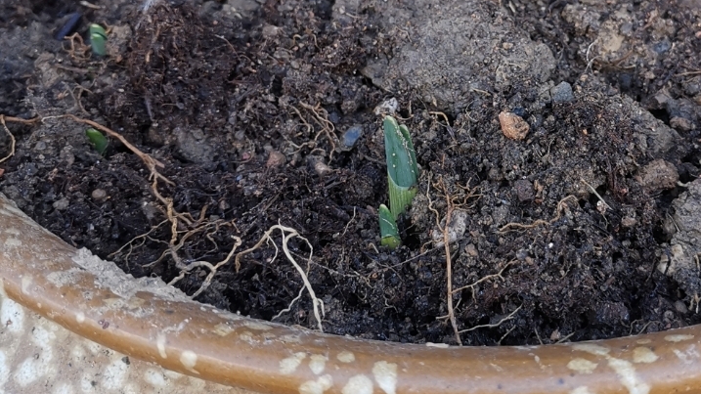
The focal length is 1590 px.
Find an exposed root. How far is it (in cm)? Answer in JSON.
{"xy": [293, 262], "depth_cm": 49.5}
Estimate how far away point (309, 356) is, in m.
0.427
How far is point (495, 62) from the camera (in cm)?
54.7
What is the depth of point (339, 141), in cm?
54.0
